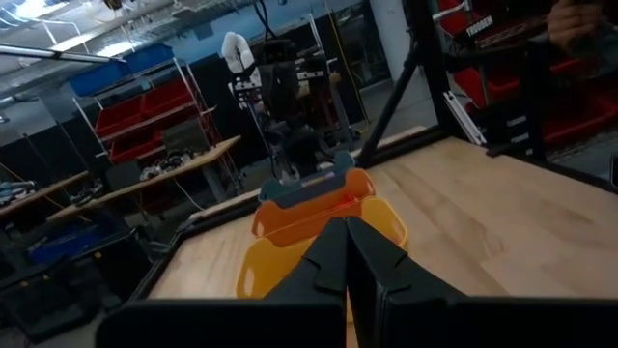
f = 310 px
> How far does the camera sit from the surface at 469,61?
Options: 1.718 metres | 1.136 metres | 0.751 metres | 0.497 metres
0.751 metres
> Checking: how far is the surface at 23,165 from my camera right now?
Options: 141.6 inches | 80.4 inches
141.6 inches
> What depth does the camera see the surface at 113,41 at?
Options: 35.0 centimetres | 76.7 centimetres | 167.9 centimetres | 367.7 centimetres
367.7 centimetres
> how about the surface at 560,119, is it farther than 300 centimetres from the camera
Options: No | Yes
No
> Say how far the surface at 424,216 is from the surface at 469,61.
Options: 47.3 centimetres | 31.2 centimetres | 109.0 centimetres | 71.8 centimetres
47.3 centimetres
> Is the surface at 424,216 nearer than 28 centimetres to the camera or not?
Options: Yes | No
No
